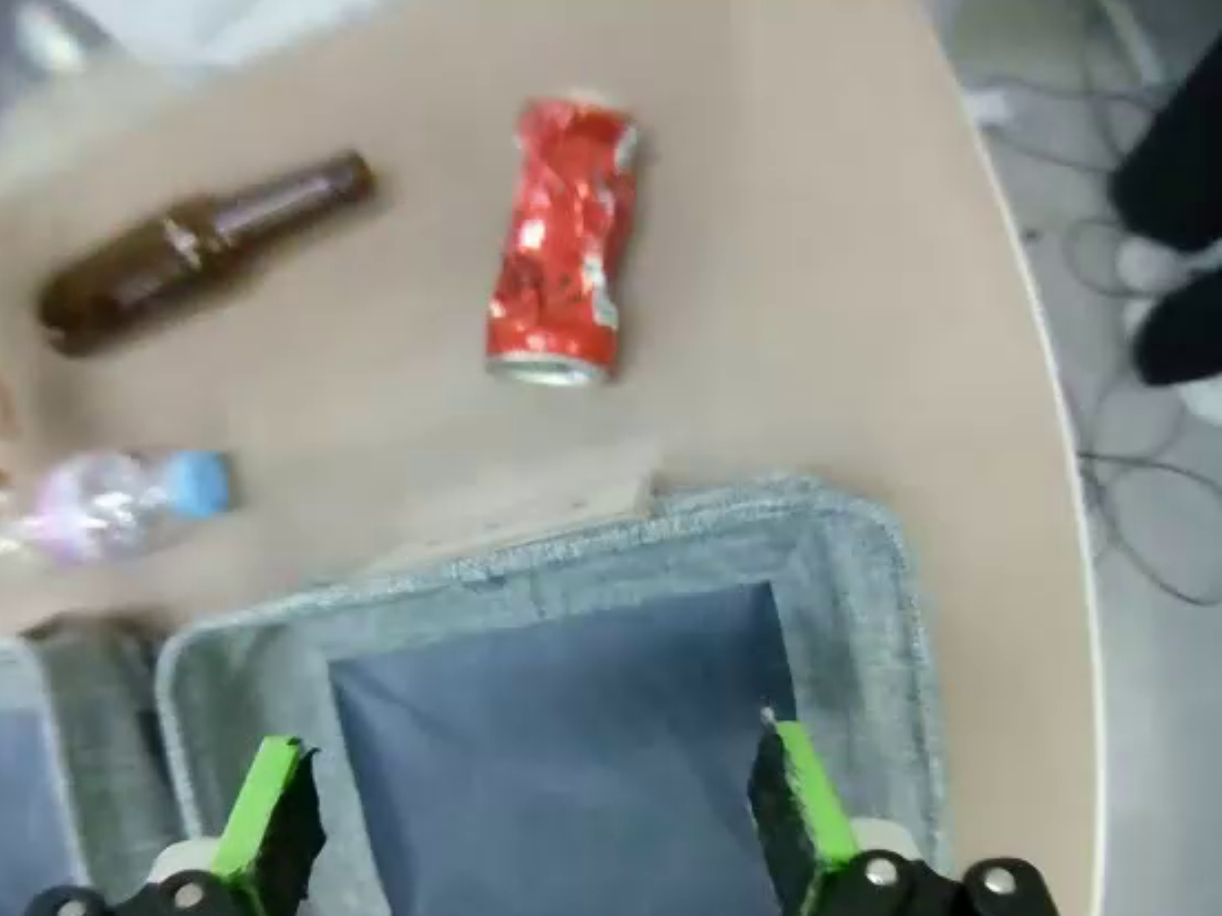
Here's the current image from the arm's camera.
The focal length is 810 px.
width of the crushed red can (metres)? Tell me briefly. Looks like 0.048 m.
The crushed red can is how far from the camera (metres)? Tell me briefly. 0.310 m, roughly.
